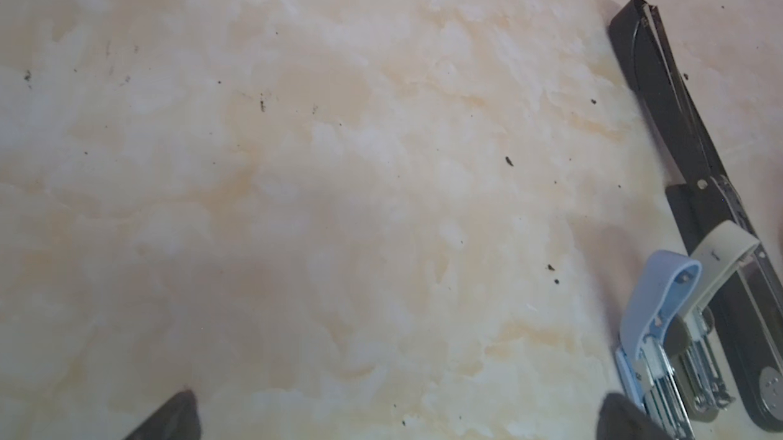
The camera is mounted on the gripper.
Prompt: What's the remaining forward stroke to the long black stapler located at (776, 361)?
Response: 11.8 cm forward.

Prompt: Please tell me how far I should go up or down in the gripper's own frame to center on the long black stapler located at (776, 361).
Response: In the tool frame, the vertical correction needed to align with the long black stapler located at (776, 361) is 12.2 cm down.

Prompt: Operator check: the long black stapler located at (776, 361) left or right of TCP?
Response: It's right for the long black stapler located at (776, 361).

